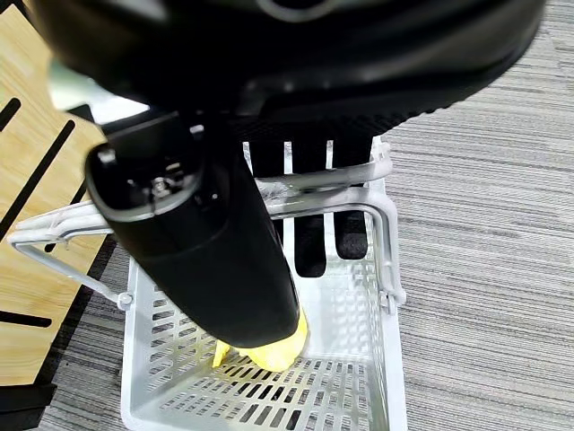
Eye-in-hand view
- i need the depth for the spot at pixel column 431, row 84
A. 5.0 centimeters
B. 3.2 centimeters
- A
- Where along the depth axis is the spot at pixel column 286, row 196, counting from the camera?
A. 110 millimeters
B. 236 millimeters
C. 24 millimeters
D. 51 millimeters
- A
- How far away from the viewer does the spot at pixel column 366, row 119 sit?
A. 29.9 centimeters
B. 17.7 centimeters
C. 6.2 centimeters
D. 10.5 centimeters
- C
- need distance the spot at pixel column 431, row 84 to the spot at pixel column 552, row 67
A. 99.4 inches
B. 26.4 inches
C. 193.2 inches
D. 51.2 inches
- D
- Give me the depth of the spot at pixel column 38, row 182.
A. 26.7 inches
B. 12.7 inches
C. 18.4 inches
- C
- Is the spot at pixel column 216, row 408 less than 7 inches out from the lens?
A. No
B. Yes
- A
